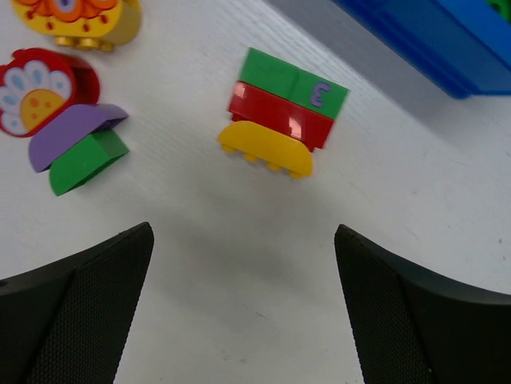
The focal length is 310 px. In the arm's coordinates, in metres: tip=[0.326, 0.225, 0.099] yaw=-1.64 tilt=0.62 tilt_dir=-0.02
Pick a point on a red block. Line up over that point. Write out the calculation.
Red block: pixel (252, 104)
Spot straight below the gripper: (251, 188)
Error right in the image: about 0.002 m
Error up in the image: about 0.059 m
Image right, in the arm's axes = (cos(yaw), sin(yaw)) = (cos(-1.64), sin(-1.64)) = (-0.069, -0.998)
Image up, in the arm's axes = (-sin(yaw), cos(yaw)) = (0.998, -0.069)
Move = error right * image right + error up * image up = 0.002 * (-0.069, -0.998) + 0.059 * (0.998, -0.069) = (0.059, -0.006) m
Target = tip + move = (0.326, 0.225) + (0.059, -0.006) = (0.385, 0.219) m
Distance to move = sqrt(0.059^2 + (-0.006)^2) = 0.059 m
Already lined up (within 0.02 m)? 0.059 >= 0.02, so no
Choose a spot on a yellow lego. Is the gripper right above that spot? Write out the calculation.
Yellow lego: pixel (82, 24)
Spot straight below the gripper: (251, 188)
Error right in the image: about -0.095 m
Error up in the image: about 0.103 m
Image right, in the arm's axes = (cos(yaw), sin(yaw)) = (cos(-1.64), sin(-1.64)) = (-0.069, -0.998)
Image up, in the arm's axes = (-sin(yaw), cos(yaw)) = (0.998, -0.069)
Move = error right * image right + error up * image up = -0.095 * (-0.069, -0.998) + 0.103 * (0.998, -0.069) = (0.109, 0.088) m
Target = tip + move = (0.326, 0.225) + (0.109, 0.088) = (0.435, 0.313) m
Distance to move = sqrt(0.109^2 + 0.088^2) = 0.140 m
Lined up (within 0.02 m)? 0.140 >= 0.02, so no
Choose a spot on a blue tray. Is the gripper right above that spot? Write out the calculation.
Blue tray: pixel (455, 40)
Spot straight below the gripper: (251, 188)
Error right in the image: about 0.098 m
Error up in the image: about 0.089 m
Image right, in the arm's axes = (cos(yaw), sin(yaw)) = (cos(-1.64), sin(-1.64)) = (-0.069, -0.998)
Image up, in the arm's axes = (-sin(yaw), cos(yaw)) = (0.998, -0.069)
Move = error right * image right + error up * image up = 0.098 * (-0.069, -0.998) + 0.089 * (0.998, -0.069) = (0.082, -0.104) m
Target = tip + move = (0.326, 0.225) + (0.082, -0.104) = (0.408, 0.121) m
Distance to move = sqrt(0.082^2 + (-0.104)^2) = 0.132 m
Lined up (within 0.02 m)? 0.132 >= 0.02, so no
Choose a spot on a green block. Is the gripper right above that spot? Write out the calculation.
Green block: pixel (98, 150)
Spot straight below the gripper: (251, 188)
Error right in the image: about -0.096 m
Error up in the image: about 0.030 m
Image right, in the arm's axes = (cos(yaw), sin(yaw)) = (cos(-1.64), sin(-1.64)) = (-0.069, -0.998)
Image up, in the arm's axes = (-sin(yaw), cos(yaw)) = (0.998, -0.069)
Move = error right * image right + error up * image up = -0.096 * (-0.069, -0.998) + 0.030 * (0.998, -0.069) = (0.037, 0.094) m
Target = tip + move = (0.326, 0.225) + (0.037, 0.094) = (0.363, 0.319) m
Distance to move = sqrt(0.037^2 + 0.094^2) = 0.101 m
Lined up (within 0.02 m)? 0.101 >= 0.02, so no
